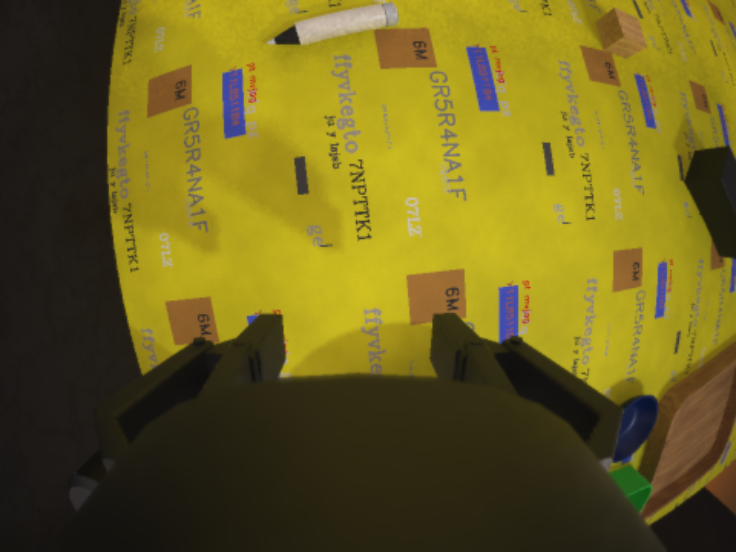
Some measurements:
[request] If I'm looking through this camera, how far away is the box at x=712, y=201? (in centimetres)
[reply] 18.9
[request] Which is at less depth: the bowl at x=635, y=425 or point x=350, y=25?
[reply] point x=350, y=25
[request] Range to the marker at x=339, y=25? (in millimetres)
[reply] 172
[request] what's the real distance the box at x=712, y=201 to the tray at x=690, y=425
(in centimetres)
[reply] 28.3
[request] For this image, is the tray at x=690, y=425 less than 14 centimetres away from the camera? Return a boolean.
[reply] False
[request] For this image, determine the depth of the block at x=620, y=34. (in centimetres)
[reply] 16.4
